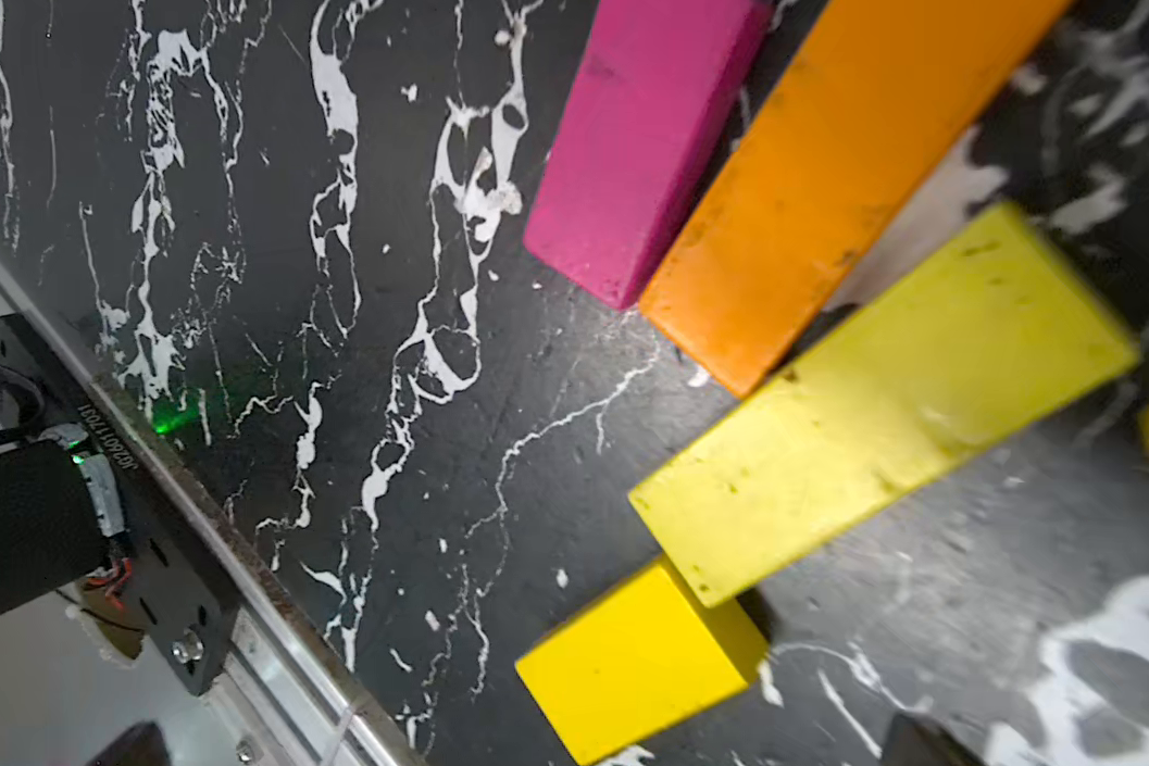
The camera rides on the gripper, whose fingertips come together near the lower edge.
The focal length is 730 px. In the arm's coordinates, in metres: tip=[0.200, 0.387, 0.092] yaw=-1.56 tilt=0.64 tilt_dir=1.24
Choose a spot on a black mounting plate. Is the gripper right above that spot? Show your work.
Black mounting plate: at (176, 587)
Going straight down, the gripper lands at: (736, 532)
Error right in the picture ~ -0.240 m
Error up in the picture ~ -0.102 m
Picture right, in the arm's axes = (cos(yaw), sin(yaw)) = (cos(-1.56), sin(-1.56)) = (0.011, -1.000)
Picture up, in the arm's axes = (-sin(yaw), cos(yaw)) = (1.000, 0.011)
Move = error right * picture right + error up * picture up = -0.240 * (0.011, -1.000) + (-0.102) * (1.000, 0.011) = (-0.105, 0.239) m
Goal = tip + move = (0.200, 0.387) + (-0.105, 0.239) = (0.095, 0.626) m
Length of the move = sqrt((-0.105)**2 + 0.239**2) = 0.261 m
Lined up (within 0.02 m)? 0.261 >= 0.02, so no
